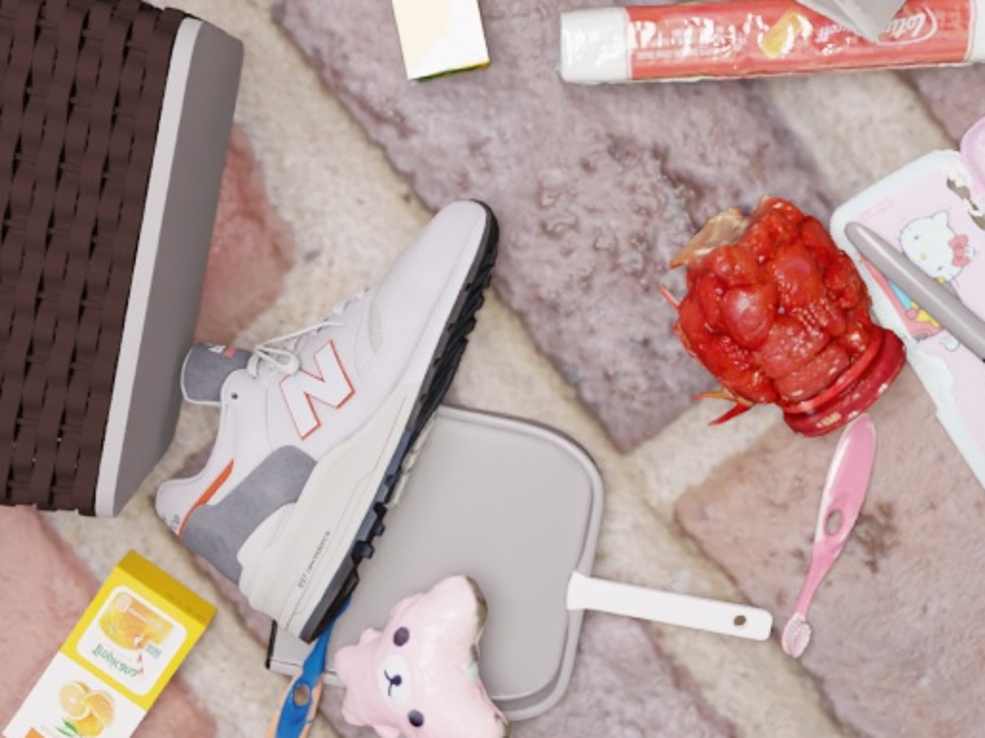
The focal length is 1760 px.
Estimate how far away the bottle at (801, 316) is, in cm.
87.5
